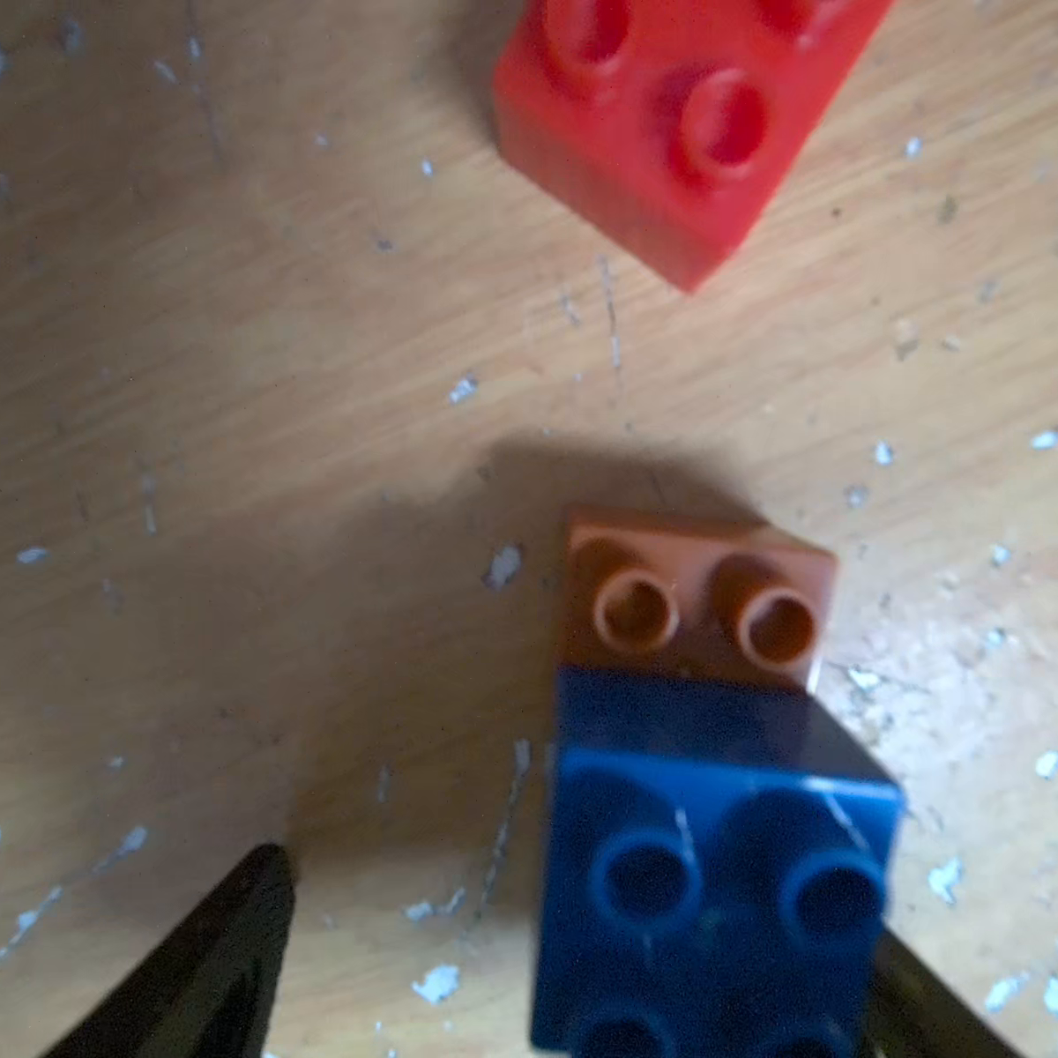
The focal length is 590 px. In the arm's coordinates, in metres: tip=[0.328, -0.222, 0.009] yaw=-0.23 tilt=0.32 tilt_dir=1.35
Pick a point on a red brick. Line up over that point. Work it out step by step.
Red brick: pixel (684, 121)
Going straight down, the gripper lands at: (514, 862)
Offset right in the picture ≈ 0.017 m
Offset up in the picture ≈ 0.092 m
Picture right, in the arm's axes = (cos(yaw), sin(yaw)) = (cos(-0.23), sin(-0.23)) = (0.974, -0.228)
Picture up, in the arm's axes = (-sin(yaw), cos(yaw)) = (0.228, 0.974)
Move = offset right · picture right + offset up · picture up = 0.017 · (0.974, -0.228) + 0.092 · (0.228, 0.974) = (0.038, 0.086) m
Target = tip + move = (0.328, -0.222) + (0.038, 0.086) = (0.366, -0.136) m
Length of the move = √(0.038² + 0.086²) = 0.094 m
Lined up to begin with (within 0.02 m)? 0.094 ≥ 0.02, so no
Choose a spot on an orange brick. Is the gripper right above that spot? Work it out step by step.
Orange brick: pixel (700, 596)
Going straight down, the gripper lands at: (514, 862)
Offset right in the picture ≈ 0.022 m
Offset up in the picture ≈ 0.046 m
Picture right, in the arm's axes = (cos(yaw), sin(yaw)) = (cos(-0.23), sin(-0.23)) = (0.974, -0.228)
Picture up, in the arm's axes = (-sin(yaw), cos(yaw)) = (0.228, 0.974)
Move = offset right · picture right + offset up · picture up = 0.022 · (0.974, -0.228) + 0.046 · (0.228, 0.974) = (0.032, 0.040) m
Target = tip + move = (0.328, -0.222) + (0.032, 0.040) = (0.360, -0.182) m
Length of the move = √(0.032² + 0.040²) = 0.051 m
Lined up (within 0.02 m)? 0.051 ≥ 0.02, so no
